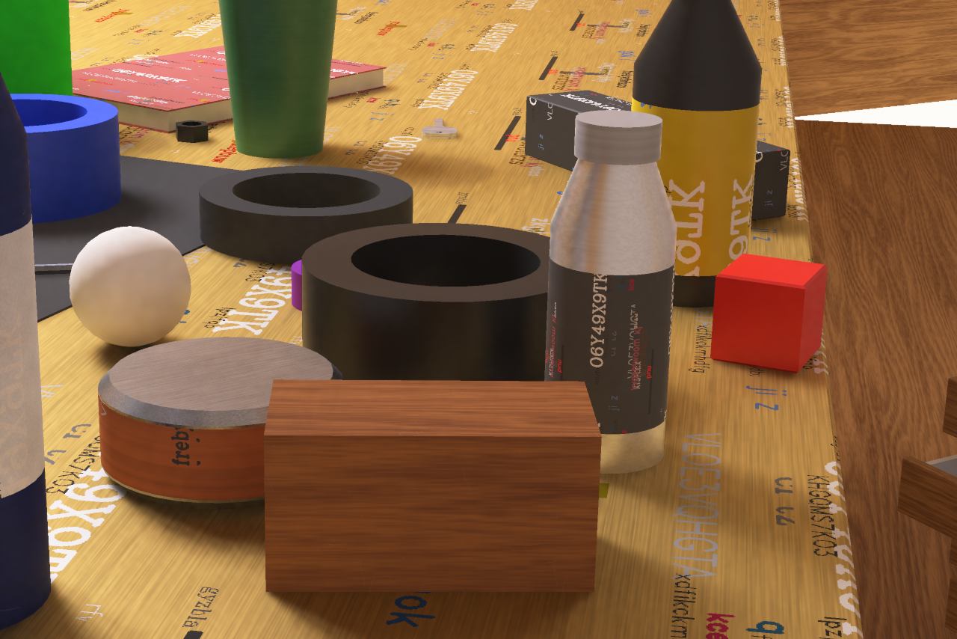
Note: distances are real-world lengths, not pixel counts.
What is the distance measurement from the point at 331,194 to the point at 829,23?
14.863 ft

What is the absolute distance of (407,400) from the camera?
55.7 centimetres

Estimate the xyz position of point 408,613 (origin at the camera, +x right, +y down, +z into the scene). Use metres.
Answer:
(-0.021, 0.087, 0.531)

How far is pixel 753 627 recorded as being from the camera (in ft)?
1.73

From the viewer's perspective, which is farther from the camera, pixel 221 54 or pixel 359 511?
pixel 221 54

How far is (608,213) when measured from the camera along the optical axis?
0.61 m

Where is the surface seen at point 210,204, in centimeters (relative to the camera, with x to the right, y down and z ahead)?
(-13.3, -5.7, 89.3)

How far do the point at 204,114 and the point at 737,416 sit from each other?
59.4 centimetres

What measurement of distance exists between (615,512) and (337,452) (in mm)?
119

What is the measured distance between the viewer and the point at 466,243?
0.76 meters

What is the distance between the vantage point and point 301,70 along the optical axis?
42.72 inches

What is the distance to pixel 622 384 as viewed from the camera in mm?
627

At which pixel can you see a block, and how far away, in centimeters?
(431,486), 53.4 centimeters

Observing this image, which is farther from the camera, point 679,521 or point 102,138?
point 102,138

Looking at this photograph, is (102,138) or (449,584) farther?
(102,138)

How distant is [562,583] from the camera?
1.791ft

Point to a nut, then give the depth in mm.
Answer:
[191,131], 1136 mm

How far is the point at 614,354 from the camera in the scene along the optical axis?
62.3 centimetres

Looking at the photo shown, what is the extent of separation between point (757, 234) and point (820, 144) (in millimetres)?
4096
